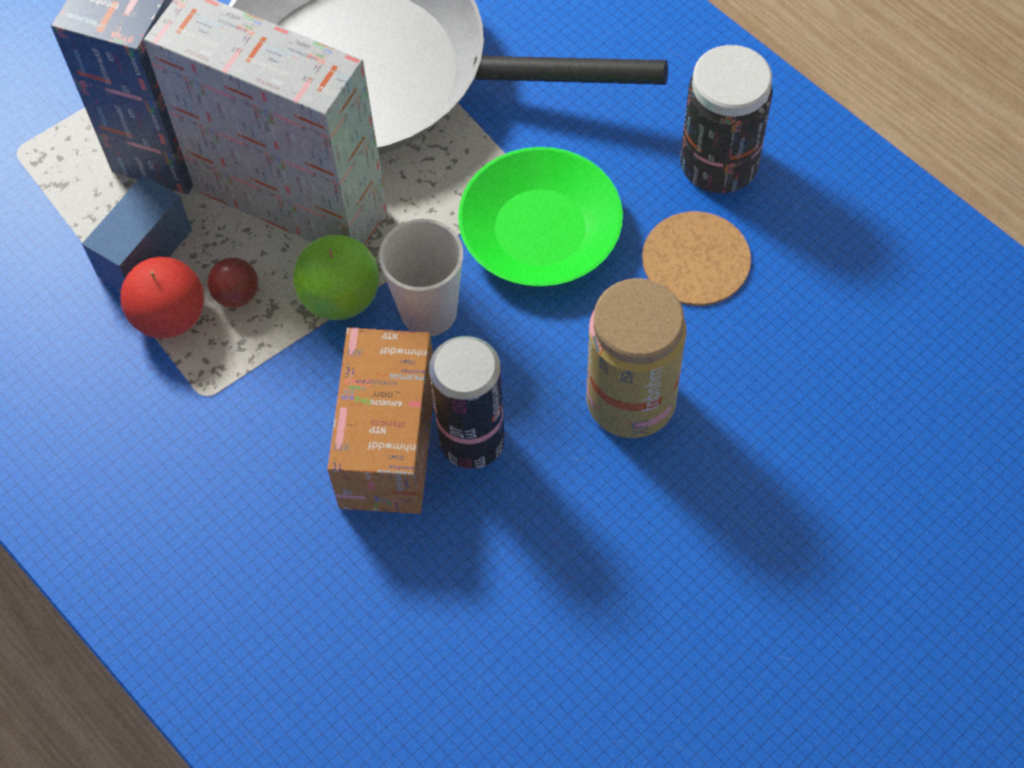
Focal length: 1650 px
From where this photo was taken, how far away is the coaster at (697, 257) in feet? 4.6 feet
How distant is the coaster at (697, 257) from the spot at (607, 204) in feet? 0.3 feet
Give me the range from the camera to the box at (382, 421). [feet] 4.2 feet
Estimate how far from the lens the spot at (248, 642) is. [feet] 4.2 feet
